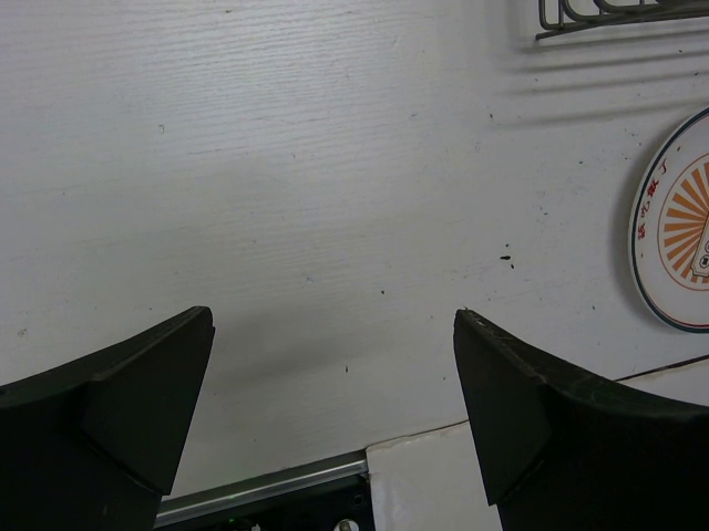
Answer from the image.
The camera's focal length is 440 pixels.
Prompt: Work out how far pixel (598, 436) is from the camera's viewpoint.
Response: ~0.063 m

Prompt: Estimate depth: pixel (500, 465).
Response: ~0.104 m

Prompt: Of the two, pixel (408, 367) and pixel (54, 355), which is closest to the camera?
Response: pixel (54, 355)

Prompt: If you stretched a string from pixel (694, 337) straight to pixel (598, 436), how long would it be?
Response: ~0.402 m

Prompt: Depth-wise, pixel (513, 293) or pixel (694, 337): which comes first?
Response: pixel (513, 293)

